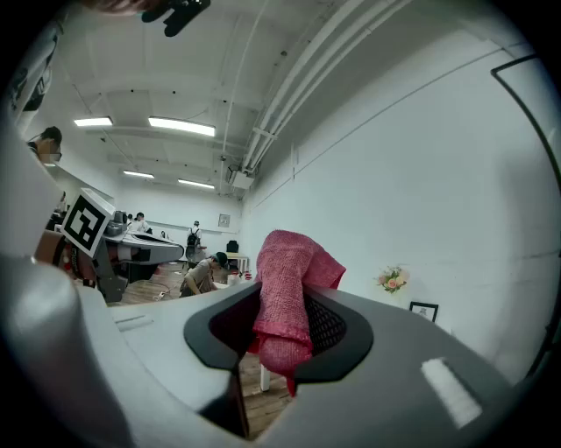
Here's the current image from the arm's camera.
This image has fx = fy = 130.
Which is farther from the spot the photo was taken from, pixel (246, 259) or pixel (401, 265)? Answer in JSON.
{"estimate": "pixel (246, 259)"}
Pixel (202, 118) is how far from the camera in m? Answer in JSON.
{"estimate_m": 2.19}
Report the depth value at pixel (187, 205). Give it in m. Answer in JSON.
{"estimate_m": 4.42}
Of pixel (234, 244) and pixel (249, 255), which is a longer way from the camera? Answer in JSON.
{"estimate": "pixel (234, 244)"}
